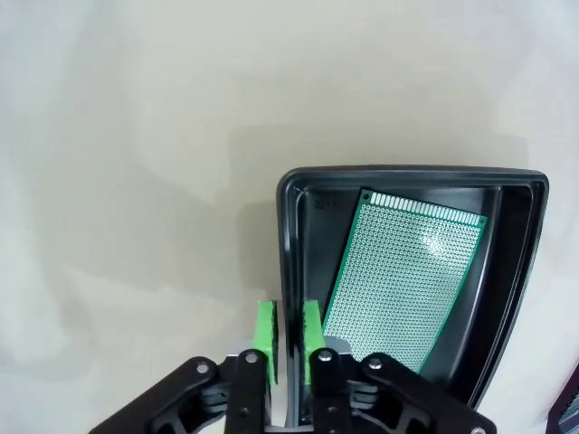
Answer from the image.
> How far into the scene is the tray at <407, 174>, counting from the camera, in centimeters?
12.2 cm
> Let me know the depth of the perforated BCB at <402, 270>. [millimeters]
168 mm
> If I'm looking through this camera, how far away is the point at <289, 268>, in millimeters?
124 mm
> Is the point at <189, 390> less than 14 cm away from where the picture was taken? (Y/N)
Y
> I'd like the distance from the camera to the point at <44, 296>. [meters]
0.161 m
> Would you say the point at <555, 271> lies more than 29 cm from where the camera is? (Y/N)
N
